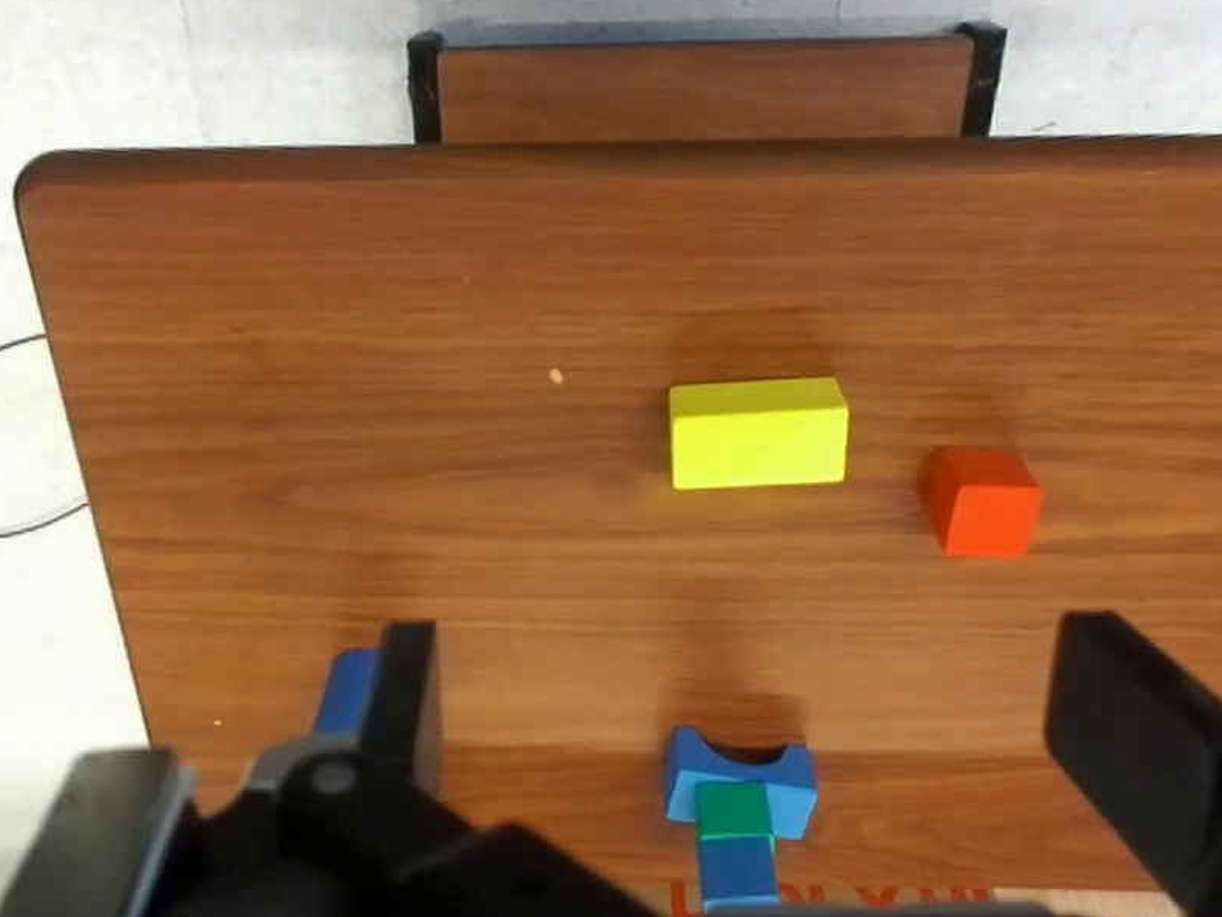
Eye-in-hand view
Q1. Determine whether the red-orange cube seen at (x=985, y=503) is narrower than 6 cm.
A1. Yes

